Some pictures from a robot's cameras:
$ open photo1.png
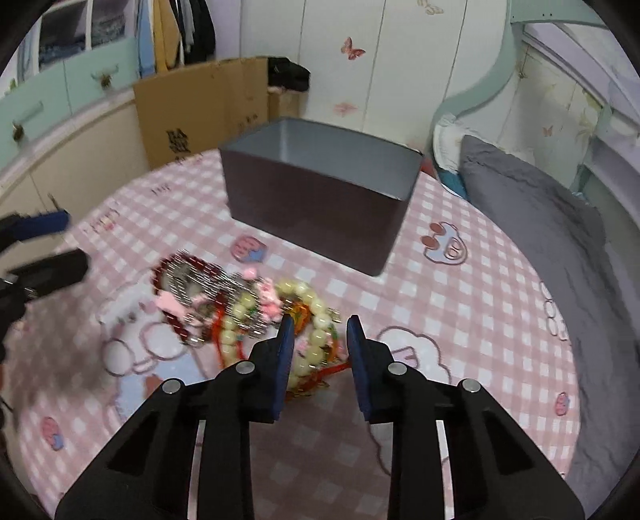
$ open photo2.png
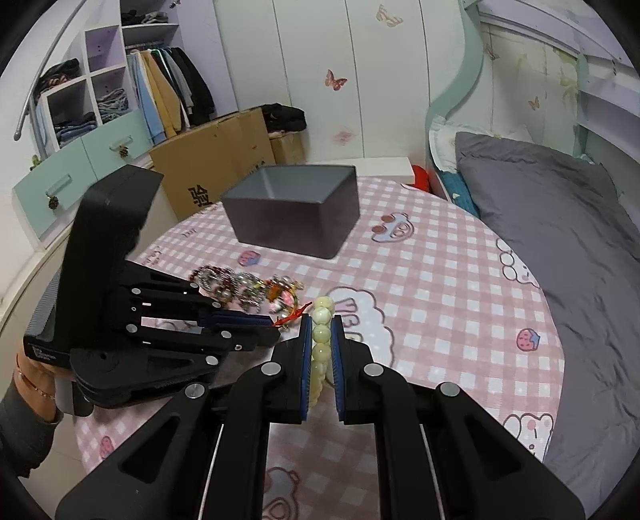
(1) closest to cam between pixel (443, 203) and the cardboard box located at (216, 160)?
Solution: Pixel (443, 203)
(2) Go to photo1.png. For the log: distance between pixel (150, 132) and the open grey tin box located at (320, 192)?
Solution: Approx. 0.966 m
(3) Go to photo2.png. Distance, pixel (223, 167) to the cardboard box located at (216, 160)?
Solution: Approx. 0.038 m
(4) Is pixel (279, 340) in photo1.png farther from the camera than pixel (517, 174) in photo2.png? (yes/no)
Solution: No
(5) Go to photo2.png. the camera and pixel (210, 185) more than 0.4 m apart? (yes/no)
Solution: Yes
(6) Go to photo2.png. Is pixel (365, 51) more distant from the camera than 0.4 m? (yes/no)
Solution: Yes
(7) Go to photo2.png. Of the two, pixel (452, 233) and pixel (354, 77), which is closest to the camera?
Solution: Pixel (452, 233)
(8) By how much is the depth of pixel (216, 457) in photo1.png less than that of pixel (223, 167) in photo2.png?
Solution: 0.781 m
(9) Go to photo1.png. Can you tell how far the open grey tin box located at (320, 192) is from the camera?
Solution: Approx. 0.148 m
